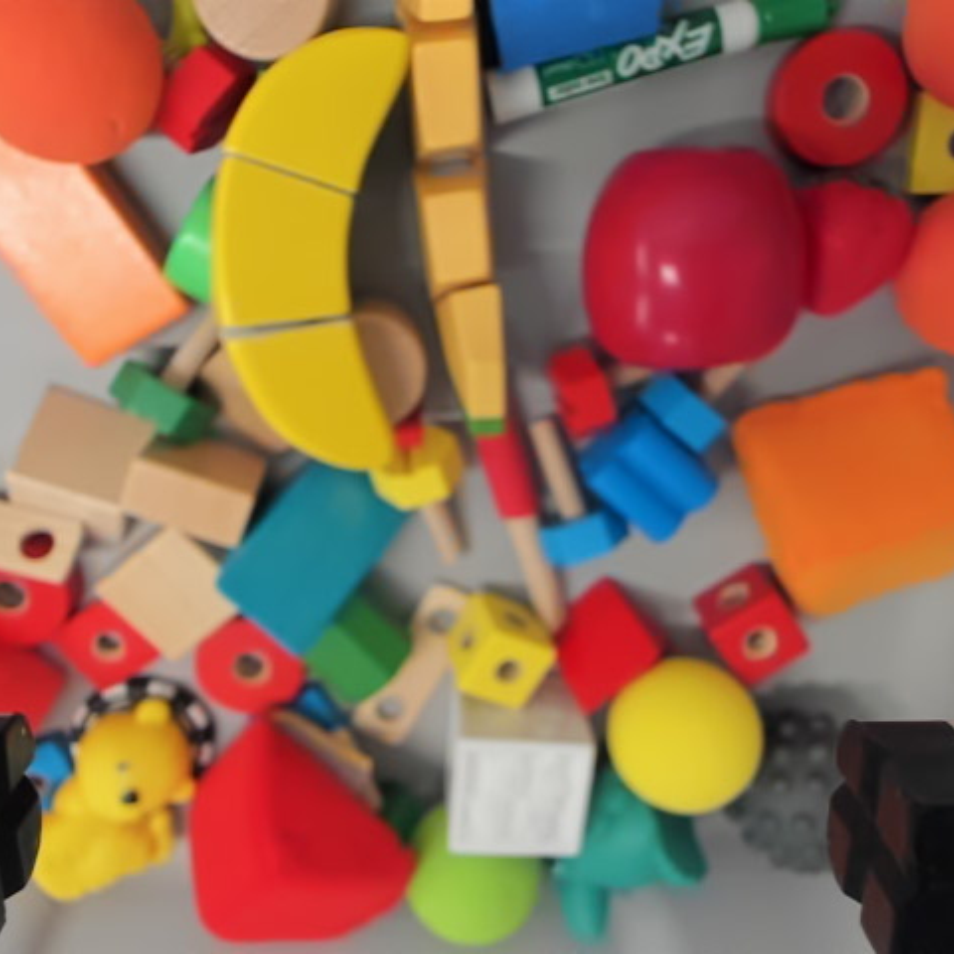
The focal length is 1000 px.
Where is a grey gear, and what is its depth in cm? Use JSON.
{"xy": [794, 766], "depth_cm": 41.9}
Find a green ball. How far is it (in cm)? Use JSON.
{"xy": [474, 895], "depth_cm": 42.6}
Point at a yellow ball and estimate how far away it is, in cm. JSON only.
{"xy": [684, 734], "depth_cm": 39.5}
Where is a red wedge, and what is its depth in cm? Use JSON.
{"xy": [291, 823], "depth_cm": 39.8}
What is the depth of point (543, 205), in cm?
37.7
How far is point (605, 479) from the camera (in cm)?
38.2
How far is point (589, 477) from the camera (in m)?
0.385
